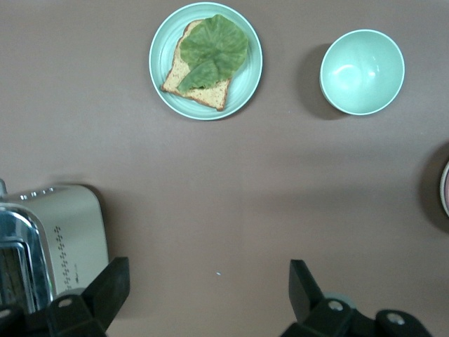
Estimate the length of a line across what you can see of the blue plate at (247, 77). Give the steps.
Real span ≈ 19.8 cm
Edges: (149, 61), (262, 61)
Apparent span = 262 − 149 = 113 px
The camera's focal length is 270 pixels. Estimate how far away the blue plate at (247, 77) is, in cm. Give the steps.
Distance from the camera = focal length × real span / apparent span = 270 × 19.8 / 113 = 47.3 cm
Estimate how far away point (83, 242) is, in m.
0.448
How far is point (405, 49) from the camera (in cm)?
48.0
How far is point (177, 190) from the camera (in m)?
0.525
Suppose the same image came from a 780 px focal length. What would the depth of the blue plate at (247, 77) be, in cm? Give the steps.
Distance from the camera = focal length × real span / apparent span = 780 × 19.8 / 113 = 136.7 cm
